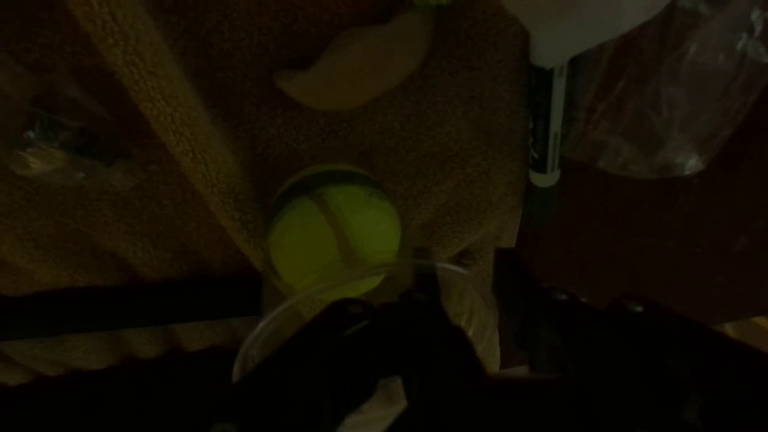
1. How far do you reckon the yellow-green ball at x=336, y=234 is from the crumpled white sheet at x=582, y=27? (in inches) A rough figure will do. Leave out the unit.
5
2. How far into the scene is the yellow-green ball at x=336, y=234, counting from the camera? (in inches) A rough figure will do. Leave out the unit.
8
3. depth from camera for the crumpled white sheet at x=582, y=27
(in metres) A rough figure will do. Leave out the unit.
0.16
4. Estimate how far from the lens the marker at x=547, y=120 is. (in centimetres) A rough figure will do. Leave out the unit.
21
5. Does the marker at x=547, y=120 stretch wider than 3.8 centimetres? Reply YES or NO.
NO
